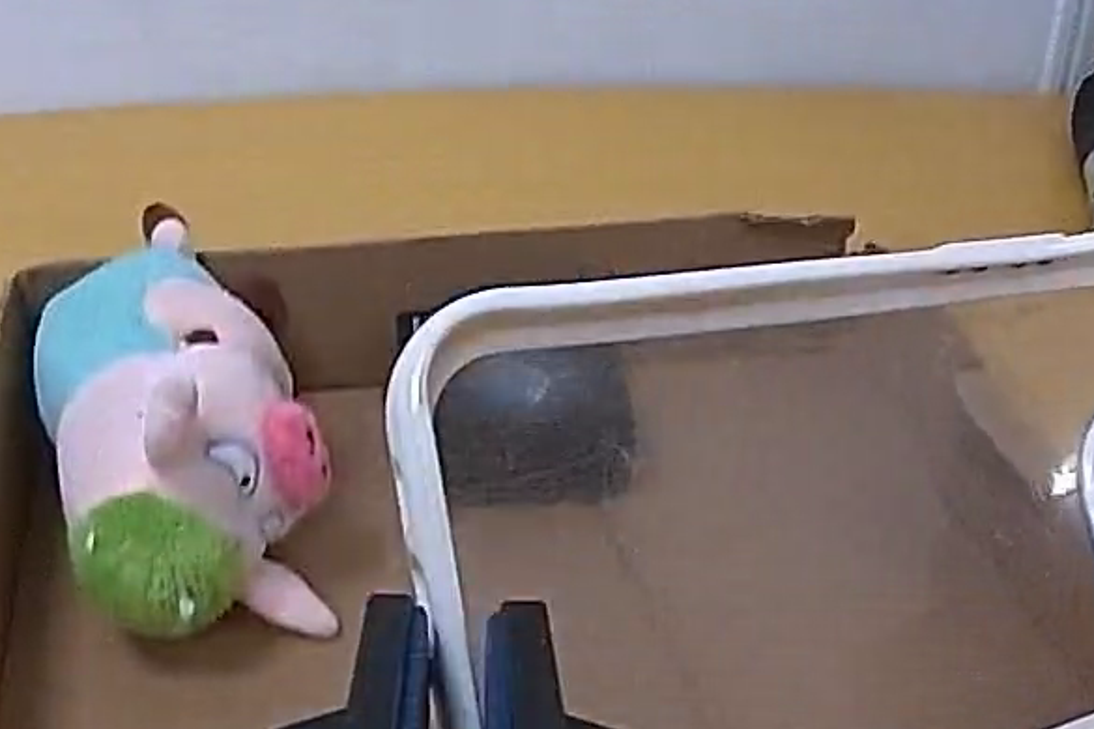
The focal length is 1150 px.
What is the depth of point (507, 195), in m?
0.817
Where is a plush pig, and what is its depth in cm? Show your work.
Pixel: (189, 471)
Endpoints: (55, 465), (306, 407)
Size in the image = √((306 - 55)² + (465 - 407)²) = 258 px
Actual size ≈ 9.8 cm
Distance = focal length · actual size / size in the image = 1150 · 9.8 / 258 = 43.7 cm
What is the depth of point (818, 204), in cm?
83.0
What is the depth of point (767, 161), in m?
0.897
